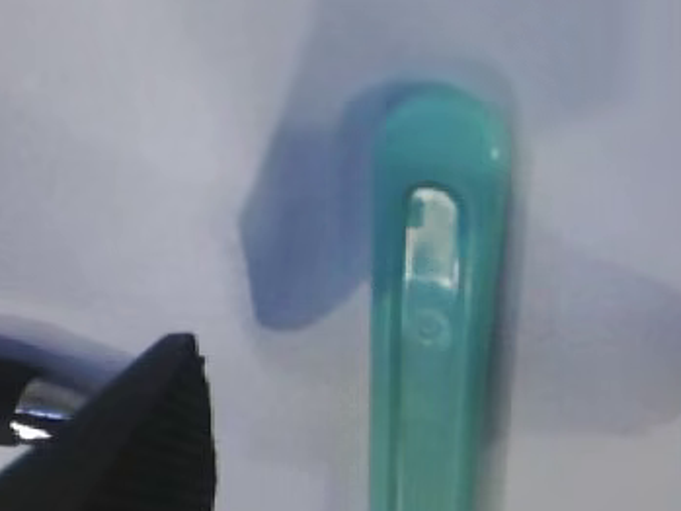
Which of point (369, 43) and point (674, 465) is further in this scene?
point (674, 465)

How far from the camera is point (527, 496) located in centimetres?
14.2

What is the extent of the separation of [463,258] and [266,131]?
28 millimetres

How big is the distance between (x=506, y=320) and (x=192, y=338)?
3.9 centimetres

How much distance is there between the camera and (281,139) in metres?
0.116

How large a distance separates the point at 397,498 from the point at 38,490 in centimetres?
6.1

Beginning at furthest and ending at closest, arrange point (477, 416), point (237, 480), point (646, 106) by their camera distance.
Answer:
1. point (237, 480)
2. point (477, 416)
3. point (646, 106)

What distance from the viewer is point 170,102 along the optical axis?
117mm

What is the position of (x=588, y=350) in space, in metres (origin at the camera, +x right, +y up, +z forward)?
(0.032, -0.012, 0.124)

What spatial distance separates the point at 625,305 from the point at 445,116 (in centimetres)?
3.5

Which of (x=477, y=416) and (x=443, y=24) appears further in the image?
(x=477, y=416)

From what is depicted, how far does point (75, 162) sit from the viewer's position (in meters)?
0.126

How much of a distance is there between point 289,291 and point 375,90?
0.033m

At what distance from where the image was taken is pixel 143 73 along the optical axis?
0.116 m

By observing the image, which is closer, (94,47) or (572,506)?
(94,47)

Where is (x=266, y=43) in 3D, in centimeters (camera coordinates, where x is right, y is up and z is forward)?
(-0.9, 2.4, 10.9)

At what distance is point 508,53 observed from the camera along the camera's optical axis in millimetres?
102

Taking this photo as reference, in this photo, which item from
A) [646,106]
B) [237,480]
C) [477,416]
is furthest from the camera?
[237,480]

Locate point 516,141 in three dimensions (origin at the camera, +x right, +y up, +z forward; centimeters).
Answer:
(2.0, 1.3, 10.8)

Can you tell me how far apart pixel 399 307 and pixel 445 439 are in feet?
0.070

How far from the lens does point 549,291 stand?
0.120m

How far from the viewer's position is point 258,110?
0.115 m

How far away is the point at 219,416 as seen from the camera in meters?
0.147
